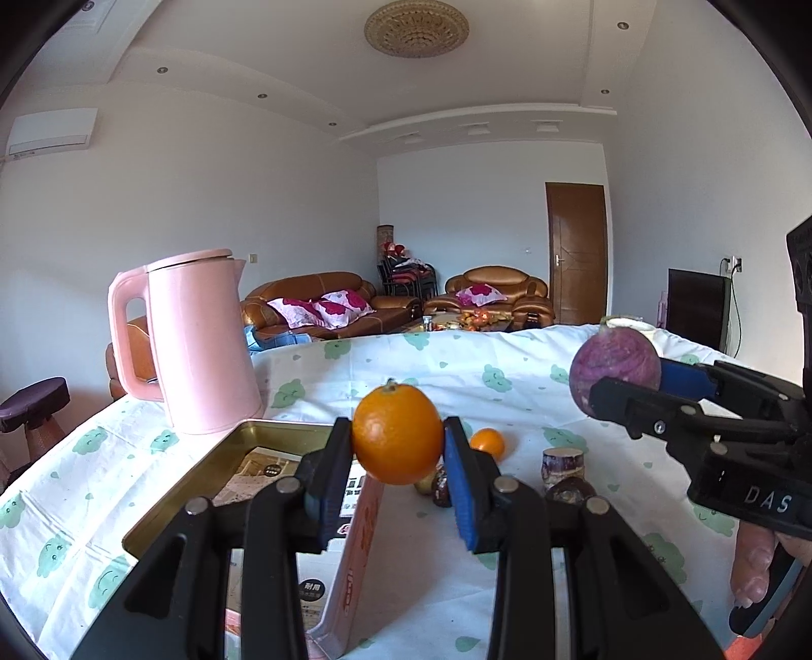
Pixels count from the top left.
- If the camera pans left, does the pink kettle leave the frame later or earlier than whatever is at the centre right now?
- Later
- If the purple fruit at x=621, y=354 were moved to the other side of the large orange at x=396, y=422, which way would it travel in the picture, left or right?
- Left
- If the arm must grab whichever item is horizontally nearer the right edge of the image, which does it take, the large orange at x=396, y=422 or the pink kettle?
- The large orange
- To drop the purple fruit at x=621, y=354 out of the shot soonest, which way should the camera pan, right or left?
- Left
